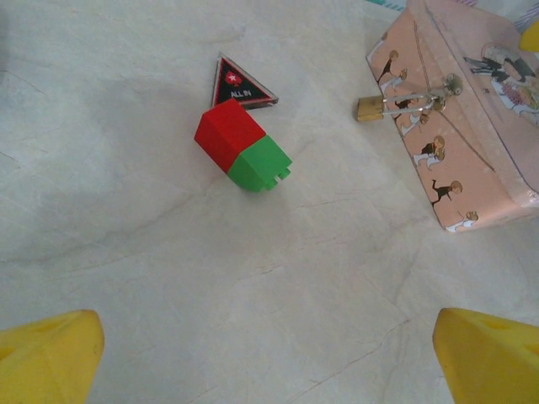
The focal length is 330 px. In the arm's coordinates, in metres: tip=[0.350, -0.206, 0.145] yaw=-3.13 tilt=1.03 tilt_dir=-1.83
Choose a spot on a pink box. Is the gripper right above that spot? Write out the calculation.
Pink box: pixel (474, 151)
Spot straight below the gripper: (179, 360)
Gap right in the image ≈ 0.224 m
Gap up in the image ≈ 0.168 m
Image right, in the arm's axes = (cos(yaw), sin(yaw)) = (cos(-3.13), sin(-3.13)) = (-1.000, -0.012)
Image up, in the arm's axes = (-sin(yaw), cos(yaw)) = (0.012, -1.000)
Move = gap right · image right + gap up · image up = 0.224 · (-1.000, -0.012) + 0.168 · (0.012, -1.000) = (-0.222, -0.171) m
New position = tip + move = (0.350, -0.206) + (-0.222, -0.171) = (0.128, -0.377) m
Distance to move = √((-0.222)² + (-0.171)²) = 0.280 m
Lined up (within 0.02 m)? 0.280 ≥ 0.02, so no
